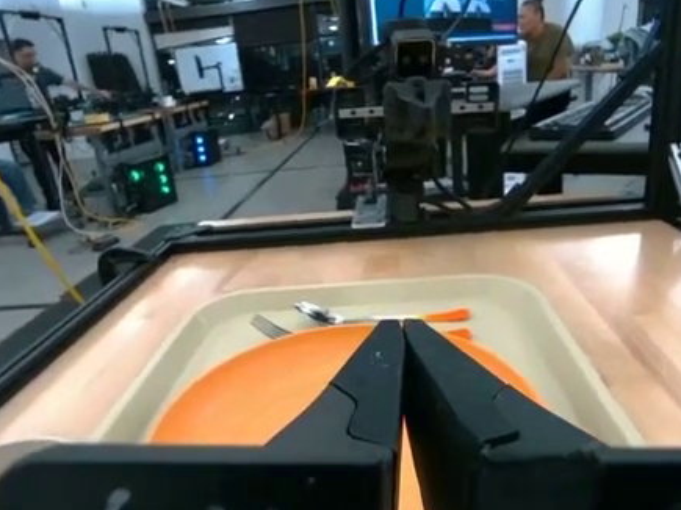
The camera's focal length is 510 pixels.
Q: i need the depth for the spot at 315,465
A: 0.035 meters
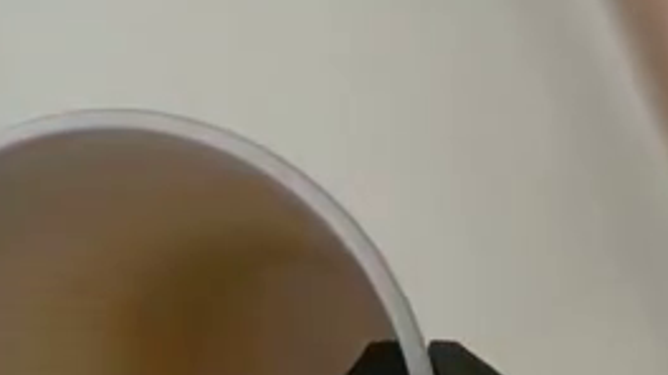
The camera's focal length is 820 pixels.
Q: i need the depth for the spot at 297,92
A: 0.353 meters
